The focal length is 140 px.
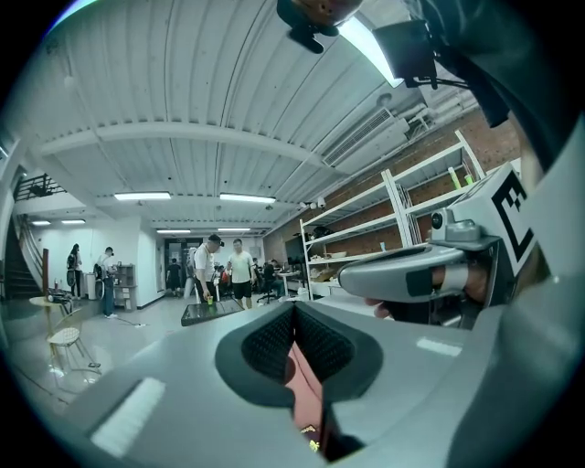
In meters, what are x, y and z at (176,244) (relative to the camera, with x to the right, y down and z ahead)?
(-4.709, 0.477, 4.762)

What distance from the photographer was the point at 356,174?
2.324 metres

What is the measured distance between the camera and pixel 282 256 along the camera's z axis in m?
5.170

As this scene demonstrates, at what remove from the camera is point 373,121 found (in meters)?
1.330

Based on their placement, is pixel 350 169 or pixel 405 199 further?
pixel 350 169

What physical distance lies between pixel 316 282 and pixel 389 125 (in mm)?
2823

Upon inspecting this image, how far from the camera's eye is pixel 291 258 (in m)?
3.895

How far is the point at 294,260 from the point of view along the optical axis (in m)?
3.726

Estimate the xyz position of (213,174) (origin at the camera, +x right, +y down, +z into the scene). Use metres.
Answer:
(-1.497, -1.147, 2.359)

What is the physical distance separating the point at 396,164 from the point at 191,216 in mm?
5470

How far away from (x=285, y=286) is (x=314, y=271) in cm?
140.6

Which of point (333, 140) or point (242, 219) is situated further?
point (242, 219)

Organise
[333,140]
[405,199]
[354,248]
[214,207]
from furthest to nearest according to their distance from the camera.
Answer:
[214,207] → [354,248] → [333,140] → [405,199]

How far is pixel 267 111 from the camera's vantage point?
4.543 feet

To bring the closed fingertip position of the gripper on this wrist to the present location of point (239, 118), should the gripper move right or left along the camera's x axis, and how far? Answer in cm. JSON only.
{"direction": "left", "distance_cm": 65.3}

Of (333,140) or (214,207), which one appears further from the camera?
(214,207)

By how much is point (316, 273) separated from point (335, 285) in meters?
0.539

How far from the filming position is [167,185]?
7.451 ft

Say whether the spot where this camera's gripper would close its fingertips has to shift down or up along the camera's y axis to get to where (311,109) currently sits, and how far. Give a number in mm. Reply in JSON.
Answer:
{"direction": "up", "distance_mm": 1636}

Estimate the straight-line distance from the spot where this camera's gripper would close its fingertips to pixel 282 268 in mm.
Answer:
4671

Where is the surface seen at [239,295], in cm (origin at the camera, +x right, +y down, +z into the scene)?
(-104.5, 127.5, 256.4)

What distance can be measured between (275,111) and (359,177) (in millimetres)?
1894

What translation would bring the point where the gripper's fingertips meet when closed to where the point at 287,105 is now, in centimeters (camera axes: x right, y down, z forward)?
(-4.6, -161.2, 121.6)

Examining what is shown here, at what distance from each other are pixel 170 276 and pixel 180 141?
5189 millimetres

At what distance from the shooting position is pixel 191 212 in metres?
3.734

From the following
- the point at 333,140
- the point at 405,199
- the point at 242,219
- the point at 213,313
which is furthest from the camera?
the point at 242,219

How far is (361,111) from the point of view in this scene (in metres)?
1.383
